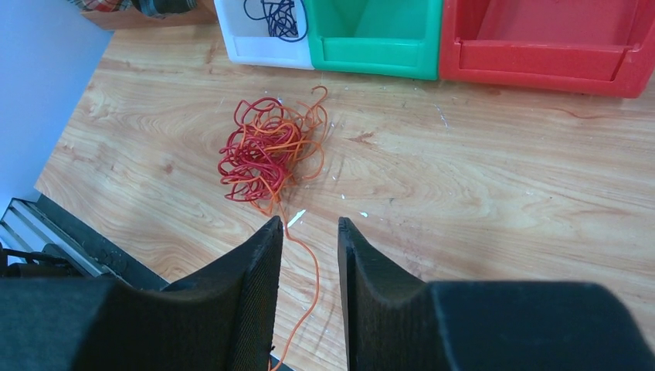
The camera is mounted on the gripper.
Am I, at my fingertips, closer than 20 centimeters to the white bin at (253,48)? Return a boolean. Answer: false
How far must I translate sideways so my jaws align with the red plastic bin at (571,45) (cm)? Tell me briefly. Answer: Estimate: 15.8 centimeters right.
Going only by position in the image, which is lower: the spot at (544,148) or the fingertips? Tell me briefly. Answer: The fingertips are lower in the image.
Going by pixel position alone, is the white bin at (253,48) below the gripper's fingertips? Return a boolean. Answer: False.
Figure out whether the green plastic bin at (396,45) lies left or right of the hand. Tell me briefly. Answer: Pretty sure it's right.
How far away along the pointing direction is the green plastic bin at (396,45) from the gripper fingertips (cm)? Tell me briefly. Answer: 17.2 centimeters or so.
